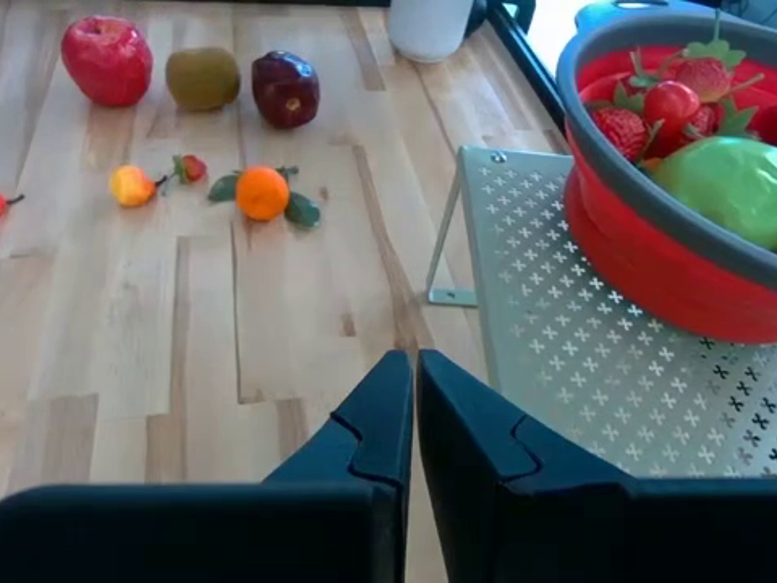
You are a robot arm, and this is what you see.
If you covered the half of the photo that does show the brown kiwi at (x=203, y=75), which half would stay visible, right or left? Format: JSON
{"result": "right"}
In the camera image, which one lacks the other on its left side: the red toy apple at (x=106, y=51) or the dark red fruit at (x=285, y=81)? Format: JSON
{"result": "the red toy apple"}
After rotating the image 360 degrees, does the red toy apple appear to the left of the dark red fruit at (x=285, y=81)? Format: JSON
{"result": "yes"}
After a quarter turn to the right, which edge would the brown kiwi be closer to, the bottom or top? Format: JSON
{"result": "top"}
